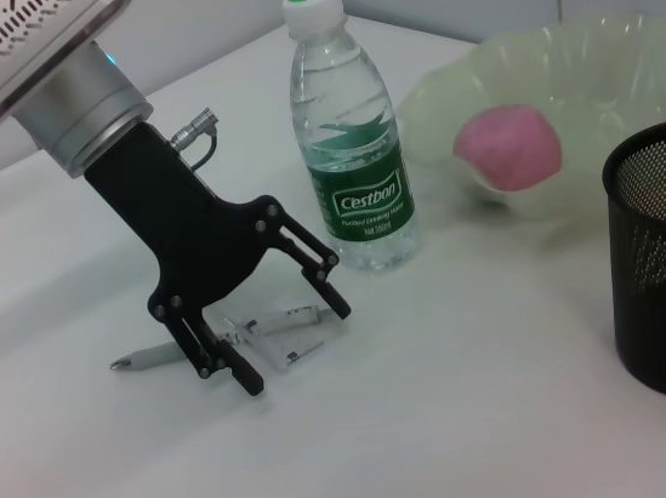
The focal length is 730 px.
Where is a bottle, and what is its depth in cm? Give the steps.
Pixel: (351, 143)
Edge pixels: (297, 141), (395, 114)
Size in the image = sqrt((395 - 297)**2 + (141 - 114)**2) = 102 px
Physical size ~ 5.9 cm
Depth = focal length * physical size / size in the image = 730 * 5.9 / 102 = 42.2 cm
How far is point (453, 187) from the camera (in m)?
0.53
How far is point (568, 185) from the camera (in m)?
0.41
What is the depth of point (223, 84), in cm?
81.5
